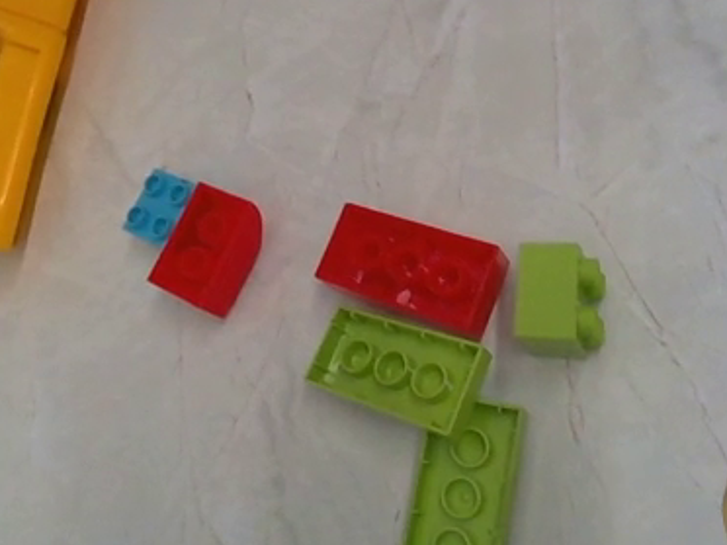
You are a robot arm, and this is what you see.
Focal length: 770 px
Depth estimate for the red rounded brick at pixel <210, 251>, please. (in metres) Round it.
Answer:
0.32
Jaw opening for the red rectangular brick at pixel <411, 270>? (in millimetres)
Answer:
34
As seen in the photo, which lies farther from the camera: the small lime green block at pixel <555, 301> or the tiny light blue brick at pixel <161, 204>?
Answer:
tiny light blue brick
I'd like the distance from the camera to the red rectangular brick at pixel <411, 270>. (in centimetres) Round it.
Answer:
28
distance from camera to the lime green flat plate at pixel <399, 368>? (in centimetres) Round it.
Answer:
27
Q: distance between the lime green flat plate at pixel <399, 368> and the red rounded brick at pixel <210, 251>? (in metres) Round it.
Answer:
0.09
